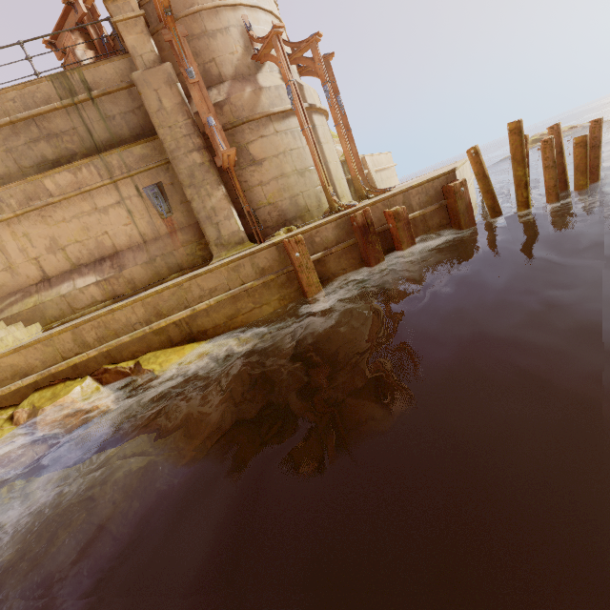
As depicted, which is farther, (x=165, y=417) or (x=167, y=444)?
(x=165, y=417)

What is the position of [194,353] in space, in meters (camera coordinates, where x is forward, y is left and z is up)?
(6.72, 2.43, -1.06)

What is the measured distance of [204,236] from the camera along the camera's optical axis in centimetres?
895

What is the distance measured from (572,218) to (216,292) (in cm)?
893

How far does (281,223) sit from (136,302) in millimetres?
4761

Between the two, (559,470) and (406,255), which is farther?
(406,255)

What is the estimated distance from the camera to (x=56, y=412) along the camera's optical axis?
6.02m

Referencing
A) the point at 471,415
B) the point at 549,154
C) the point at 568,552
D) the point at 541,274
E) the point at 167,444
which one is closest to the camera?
the point at 568,552

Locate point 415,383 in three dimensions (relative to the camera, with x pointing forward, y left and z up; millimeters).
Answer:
(4371, -1578, -1127)

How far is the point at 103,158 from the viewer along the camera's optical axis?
834 centimetres

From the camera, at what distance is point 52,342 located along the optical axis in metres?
6.38

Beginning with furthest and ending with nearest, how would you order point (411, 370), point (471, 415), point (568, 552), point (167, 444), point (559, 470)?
point (167, 444), point (411, 370), point (471, 415), point (559, 470), point (568, 552)

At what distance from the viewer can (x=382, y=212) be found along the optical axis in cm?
754

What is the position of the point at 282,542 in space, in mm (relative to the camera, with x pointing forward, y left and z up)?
(2918, 214, -2275)

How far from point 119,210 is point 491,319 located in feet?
31.4

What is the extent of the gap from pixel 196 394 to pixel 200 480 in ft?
10.1

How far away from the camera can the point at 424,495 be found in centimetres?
283

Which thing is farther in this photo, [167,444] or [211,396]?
[211,396]

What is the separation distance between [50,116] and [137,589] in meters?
10.6

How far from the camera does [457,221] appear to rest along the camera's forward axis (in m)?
7.69

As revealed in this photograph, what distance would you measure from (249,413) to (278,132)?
788cm

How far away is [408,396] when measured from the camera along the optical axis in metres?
4.18

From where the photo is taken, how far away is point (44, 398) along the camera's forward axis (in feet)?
20.4
